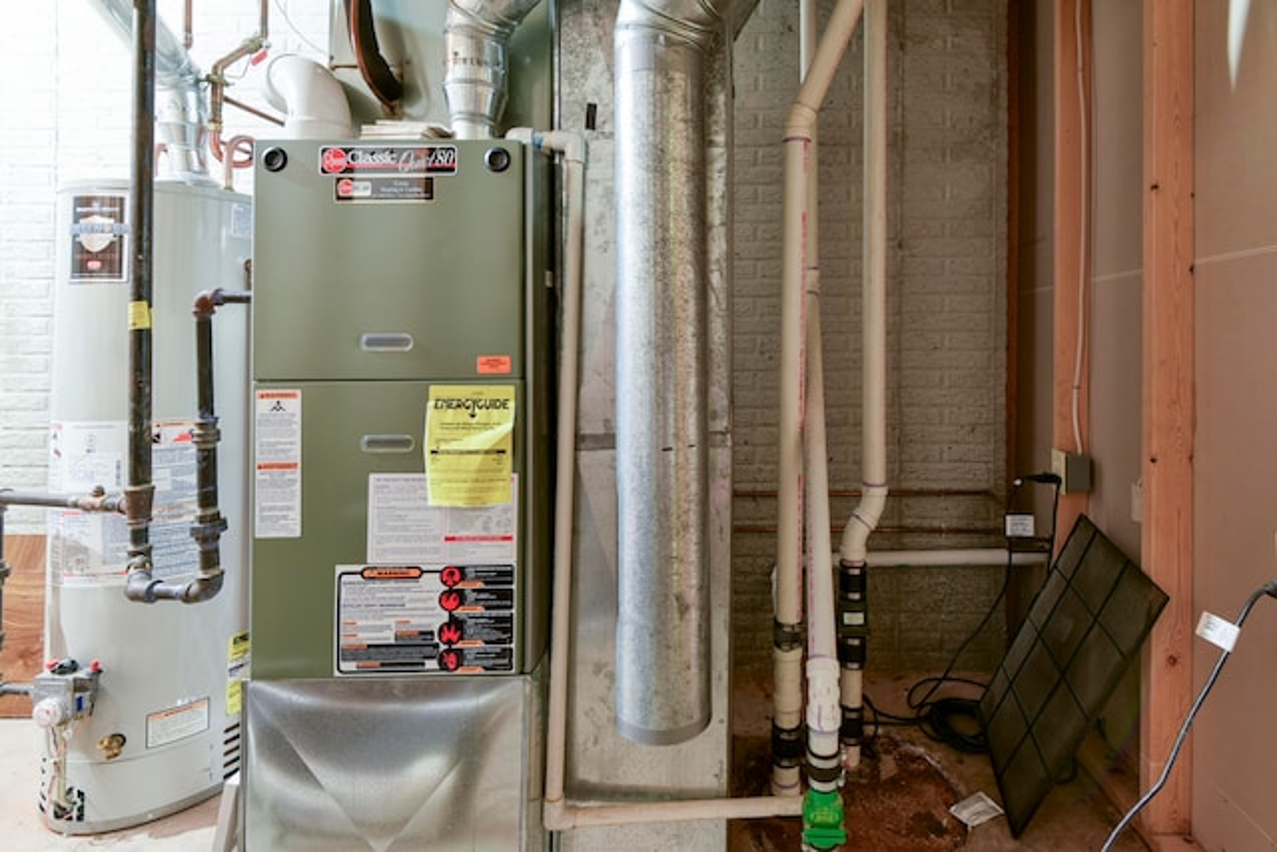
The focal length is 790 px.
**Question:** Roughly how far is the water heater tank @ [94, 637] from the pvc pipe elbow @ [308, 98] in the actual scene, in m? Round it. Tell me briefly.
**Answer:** Straight line: 1.0 meters.

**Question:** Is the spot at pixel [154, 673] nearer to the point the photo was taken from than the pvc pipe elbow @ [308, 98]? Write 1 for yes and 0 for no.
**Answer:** 0

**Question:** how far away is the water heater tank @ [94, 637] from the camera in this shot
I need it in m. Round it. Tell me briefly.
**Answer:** 1.4 meters from the camera.

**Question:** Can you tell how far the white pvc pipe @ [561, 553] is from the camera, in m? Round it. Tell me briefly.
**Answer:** Around 1.2 meters.

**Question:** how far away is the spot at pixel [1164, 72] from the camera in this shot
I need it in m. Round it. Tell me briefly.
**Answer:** About 1.4 meters.

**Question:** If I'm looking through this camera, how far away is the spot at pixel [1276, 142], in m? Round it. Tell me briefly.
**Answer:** The spot at pixel [1276, 142] sits about 1.2 meters away.

